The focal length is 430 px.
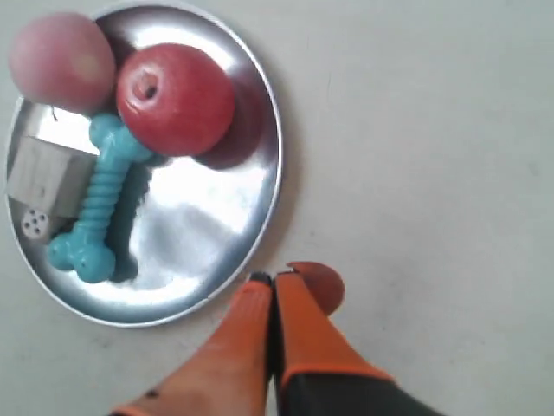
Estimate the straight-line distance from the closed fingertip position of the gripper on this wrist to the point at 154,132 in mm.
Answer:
200

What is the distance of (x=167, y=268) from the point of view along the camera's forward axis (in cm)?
34.8

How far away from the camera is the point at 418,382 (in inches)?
11.37

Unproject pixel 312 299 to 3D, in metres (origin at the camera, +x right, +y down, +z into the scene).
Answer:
(0.008, 0.025, 0.100)

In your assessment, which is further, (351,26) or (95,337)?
(95,337)

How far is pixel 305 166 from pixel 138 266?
0.16 m

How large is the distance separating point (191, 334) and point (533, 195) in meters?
0.26

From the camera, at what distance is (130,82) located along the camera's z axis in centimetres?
28.6

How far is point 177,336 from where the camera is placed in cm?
34.1

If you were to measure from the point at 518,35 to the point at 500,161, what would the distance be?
8.4cm

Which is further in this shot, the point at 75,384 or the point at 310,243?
the point at 75,384

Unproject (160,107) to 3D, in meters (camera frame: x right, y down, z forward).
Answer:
(-0.075, -0.054, 0.279)

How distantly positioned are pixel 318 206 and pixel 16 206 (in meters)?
0.27

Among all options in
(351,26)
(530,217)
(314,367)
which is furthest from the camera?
(351,26)

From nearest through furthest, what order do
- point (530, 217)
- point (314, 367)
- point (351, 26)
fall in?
1. point (314, 367)
2. point (530, 217)
3. point (351, 26)

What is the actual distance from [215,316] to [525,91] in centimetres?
27.1

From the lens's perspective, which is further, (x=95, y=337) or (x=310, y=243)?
(x=95, y=337)

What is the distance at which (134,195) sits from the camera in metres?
0.36

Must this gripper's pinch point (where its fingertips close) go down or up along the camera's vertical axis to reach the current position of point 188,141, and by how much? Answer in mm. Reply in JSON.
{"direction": "up", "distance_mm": 66}

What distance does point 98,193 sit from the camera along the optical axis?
0.35m

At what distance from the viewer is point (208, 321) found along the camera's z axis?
334 millimetres

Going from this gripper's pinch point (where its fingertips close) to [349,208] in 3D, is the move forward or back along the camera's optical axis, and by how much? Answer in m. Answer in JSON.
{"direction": "forward", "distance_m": 0.191}

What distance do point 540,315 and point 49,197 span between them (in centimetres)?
35.1

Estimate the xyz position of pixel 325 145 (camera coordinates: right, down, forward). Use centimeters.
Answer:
(3.7, -3.4, 32.0)

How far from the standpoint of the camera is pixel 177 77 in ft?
0.91

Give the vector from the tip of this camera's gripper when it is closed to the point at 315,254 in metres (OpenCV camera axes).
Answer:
(0.030, 0.015, 0.196)

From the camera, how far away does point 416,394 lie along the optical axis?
0.29 m
